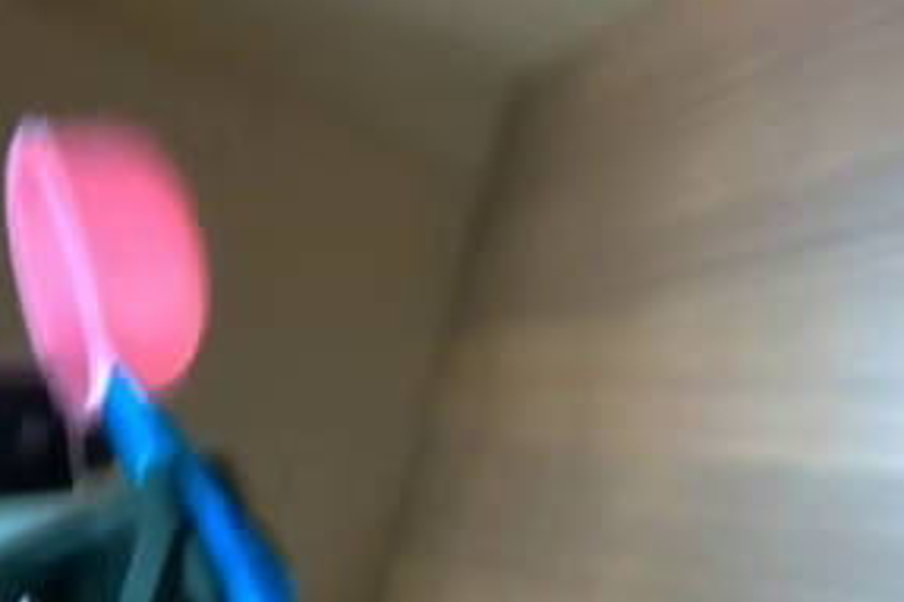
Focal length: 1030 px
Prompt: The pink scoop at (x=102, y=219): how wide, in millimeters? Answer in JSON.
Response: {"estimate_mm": 45}

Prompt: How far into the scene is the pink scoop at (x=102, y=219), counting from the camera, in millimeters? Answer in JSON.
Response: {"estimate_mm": 230}

